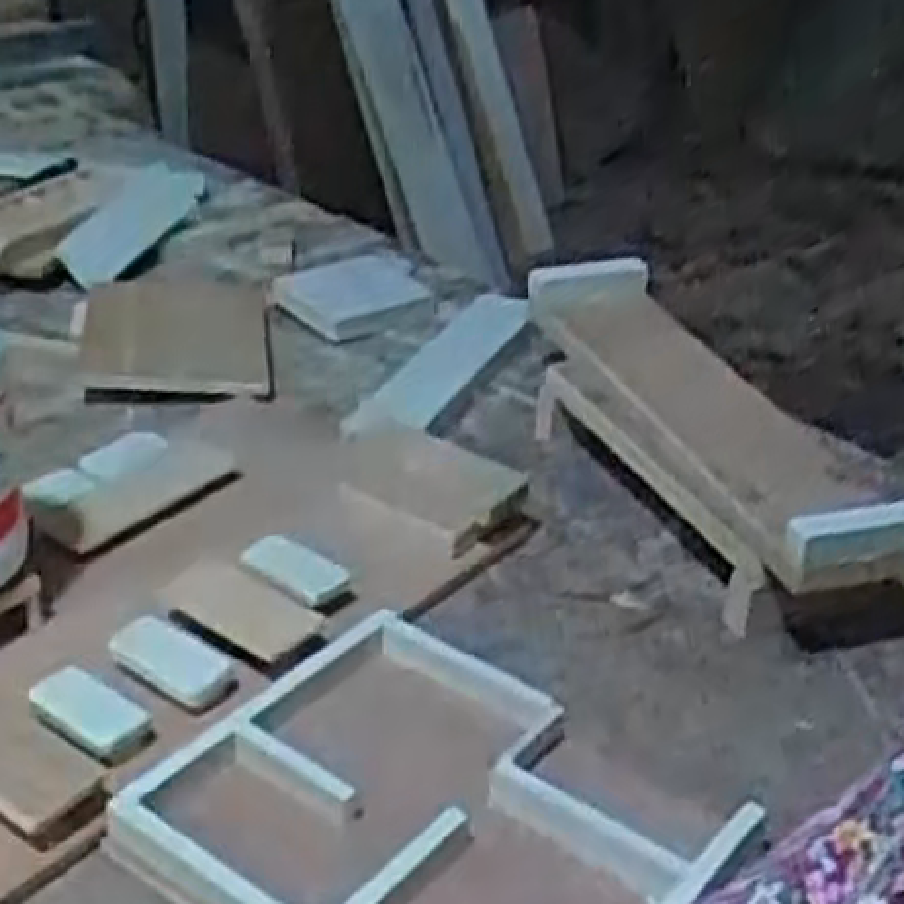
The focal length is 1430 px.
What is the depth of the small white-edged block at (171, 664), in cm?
70.3
